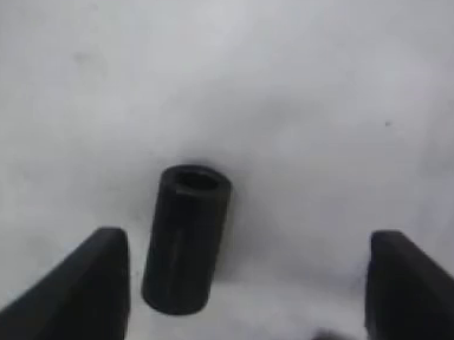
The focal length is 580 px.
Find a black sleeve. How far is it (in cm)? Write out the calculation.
Pixel: (185, 237)
Endpoints: (173, 316), (199, 165)
Span in the image = √((199 − 173)² + (316 − 165)²) = 153 px
Actual span ≈ 3.9 cm
Depth = focal length × actual span / span in the image = 580 × 3.9 / 153 = 14.8 cm
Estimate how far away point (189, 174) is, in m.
0.148
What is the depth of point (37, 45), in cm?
14.6
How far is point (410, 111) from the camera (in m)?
0.147
